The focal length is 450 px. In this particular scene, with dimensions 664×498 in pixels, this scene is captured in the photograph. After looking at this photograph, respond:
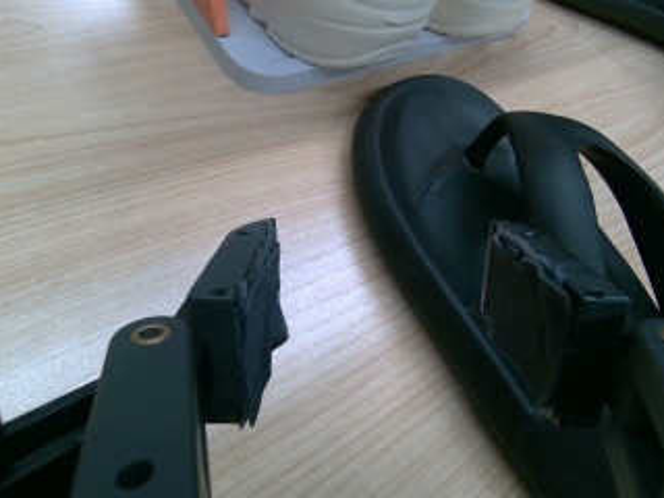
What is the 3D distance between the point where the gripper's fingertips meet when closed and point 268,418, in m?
0.081

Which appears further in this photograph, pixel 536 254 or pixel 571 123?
pixel 571 123

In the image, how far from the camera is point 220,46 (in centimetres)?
21.9

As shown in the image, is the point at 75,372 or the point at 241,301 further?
the point at 75,372

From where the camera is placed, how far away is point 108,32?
216 millimetres

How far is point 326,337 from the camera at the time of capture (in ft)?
0.584

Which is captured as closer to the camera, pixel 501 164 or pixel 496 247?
pixel 496 247

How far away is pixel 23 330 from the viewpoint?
148mm

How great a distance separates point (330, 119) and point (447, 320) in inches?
4.73

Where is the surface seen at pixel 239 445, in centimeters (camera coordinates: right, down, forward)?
(-3.1, 6.6, 15.2)

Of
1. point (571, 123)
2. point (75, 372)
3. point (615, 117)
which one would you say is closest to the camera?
point (75, 372)

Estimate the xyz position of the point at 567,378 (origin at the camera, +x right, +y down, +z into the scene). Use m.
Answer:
(0.041, 0.022, 0.077)

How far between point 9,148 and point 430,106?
187mm

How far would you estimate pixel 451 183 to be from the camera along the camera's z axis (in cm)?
21.7

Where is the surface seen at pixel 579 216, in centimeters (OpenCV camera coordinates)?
(9.3, -1.2, 16.6)

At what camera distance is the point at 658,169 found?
0.996 feet

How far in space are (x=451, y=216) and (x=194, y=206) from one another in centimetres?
11.4

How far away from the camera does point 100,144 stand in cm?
18.7

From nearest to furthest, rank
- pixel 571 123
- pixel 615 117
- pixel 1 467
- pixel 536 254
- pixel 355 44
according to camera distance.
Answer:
pixel 1 467, pixel 536 254, pixel 571 123, pixel 355 44, pixel 615 117

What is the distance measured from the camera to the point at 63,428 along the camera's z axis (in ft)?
0.216

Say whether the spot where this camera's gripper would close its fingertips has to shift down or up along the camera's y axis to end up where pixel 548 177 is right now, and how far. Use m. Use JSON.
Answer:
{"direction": "up", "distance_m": 0.030}

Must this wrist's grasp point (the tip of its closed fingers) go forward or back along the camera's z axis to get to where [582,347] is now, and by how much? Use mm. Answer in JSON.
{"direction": "back", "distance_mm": 37}

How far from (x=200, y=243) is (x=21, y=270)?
6.1cm

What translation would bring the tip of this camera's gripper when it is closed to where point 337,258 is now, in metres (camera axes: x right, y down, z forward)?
(-0.009, 0.002, 0.085)

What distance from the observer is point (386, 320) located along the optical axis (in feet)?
0.620

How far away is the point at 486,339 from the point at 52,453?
144 mm

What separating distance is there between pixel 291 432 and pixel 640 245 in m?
0.175
